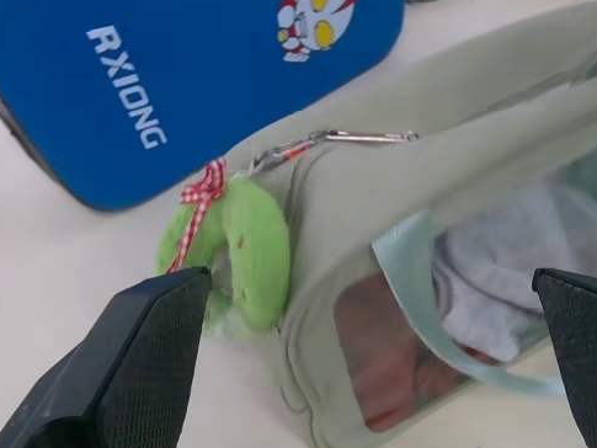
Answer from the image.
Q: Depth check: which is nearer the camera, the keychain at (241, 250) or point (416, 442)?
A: the keychain at (241, 250)
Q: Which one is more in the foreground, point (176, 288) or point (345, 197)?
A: point (176, 288)
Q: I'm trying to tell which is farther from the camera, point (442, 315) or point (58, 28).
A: point (58, 28)
